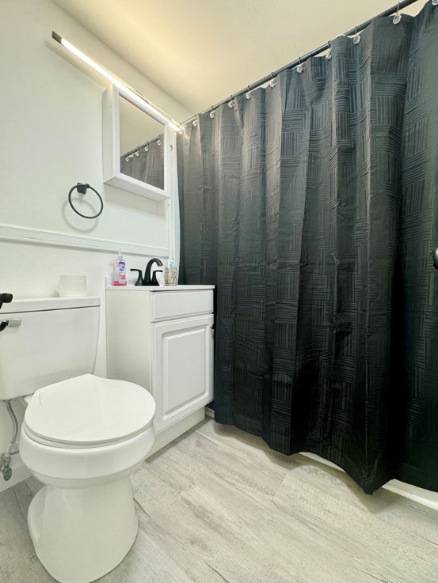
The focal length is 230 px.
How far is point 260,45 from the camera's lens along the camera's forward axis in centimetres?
126

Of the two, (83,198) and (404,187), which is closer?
(404,187)

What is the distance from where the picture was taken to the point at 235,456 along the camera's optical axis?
1210 mm

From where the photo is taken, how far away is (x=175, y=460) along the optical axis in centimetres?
117

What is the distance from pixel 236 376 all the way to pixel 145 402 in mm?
653

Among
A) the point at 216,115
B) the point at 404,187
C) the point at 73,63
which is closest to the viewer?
the point at 404,187

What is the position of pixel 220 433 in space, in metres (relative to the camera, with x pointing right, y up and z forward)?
(0.01, -0.84, 1.39)

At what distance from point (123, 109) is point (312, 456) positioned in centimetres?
213

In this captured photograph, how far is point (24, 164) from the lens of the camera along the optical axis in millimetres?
1019

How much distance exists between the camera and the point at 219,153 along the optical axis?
141 centimetres

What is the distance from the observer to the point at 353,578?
72 centimetres

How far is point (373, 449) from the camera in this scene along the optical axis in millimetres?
937

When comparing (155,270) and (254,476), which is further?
(155,270)

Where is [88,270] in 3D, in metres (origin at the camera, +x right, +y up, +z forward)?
(-0.69, 0.11, 1.22)

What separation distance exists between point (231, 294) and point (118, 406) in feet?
2.60

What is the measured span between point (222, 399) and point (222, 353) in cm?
27

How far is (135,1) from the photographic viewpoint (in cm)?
106

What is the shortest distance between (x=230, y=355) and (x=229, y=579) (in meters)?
0.82

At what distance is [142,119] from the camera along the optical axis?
54.3 inches

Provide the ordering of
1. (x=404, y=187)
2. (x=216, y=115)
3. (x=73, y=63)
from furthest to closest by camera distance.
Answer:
(x=216, y=115) > (x=73, y=63) > (x=404, y=187)

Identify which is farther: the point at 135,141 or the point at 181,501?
the point at 135,141

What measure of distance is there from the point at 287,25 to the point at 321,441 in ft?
6.81

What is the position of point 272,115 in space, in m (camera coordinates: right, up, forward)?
(0.28, 0.92, 1.20)
